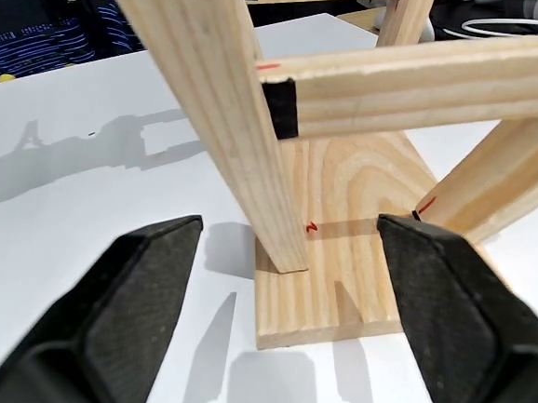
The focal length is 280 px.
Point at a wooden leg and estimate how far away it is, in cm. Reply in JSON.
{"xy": [528, 160], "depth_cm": 11.2}
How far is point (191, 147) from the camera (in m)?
0.286
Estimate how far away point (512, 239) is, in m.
0.197
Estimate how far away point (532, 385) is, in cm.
4.7
